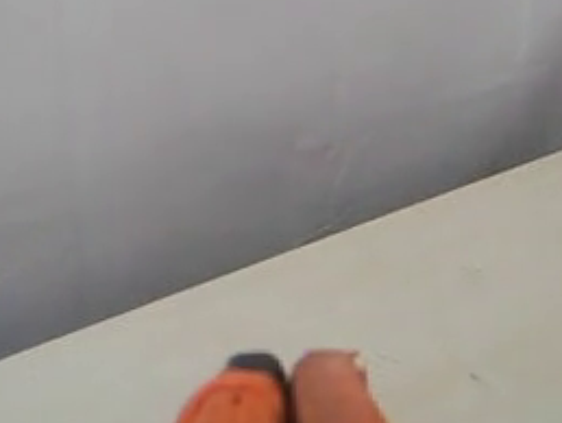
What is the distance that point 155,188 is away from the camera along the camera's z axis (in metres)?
0.92

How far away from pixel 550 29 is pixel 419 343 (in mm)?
432

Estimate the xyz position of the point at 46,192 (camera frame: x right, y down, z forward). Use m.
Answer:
(-0.188, -0.015, 0.863)

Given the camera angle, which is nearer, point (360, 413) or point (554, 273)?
point (360, 413)

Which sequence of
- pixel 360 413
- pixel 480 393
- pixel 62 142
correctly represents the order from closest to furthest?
pixel 360 413 → pixel 480 393 → pixel 62 142

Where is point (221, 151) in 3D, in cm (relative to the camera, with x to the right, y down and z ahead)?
(-5.3, -5.3, 93.7)

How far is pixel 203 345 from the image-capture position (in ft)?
2.56

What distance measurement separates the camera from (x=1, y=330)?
92.2cm

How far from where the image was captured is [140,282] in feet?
3.20

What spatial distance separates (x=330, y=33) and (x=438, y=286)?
0.788 feet

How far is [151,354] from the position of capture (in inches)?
30.27

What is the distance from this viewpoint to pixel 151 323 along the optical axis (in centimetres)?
79.9

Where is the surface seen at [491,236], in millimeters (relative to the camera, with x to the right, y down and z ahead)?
(178, 21, 910)

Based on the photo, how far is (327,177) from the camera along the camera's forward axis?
3.370ft

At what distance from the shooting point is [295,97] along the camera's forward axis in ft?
3.10

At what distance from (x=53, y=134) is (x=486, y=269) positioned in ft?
1.19

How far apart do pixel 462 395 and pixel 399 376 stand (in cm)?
4.5

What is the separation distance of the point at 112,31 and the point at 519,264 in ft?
1.24

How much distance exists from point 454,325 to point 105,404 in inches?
10.40

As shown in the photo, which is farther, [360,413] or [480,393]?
[480,393]

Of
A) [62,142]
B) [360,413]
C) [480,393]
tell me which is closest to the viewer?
[360,413]

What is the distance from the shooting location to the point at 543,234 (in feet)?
3.01
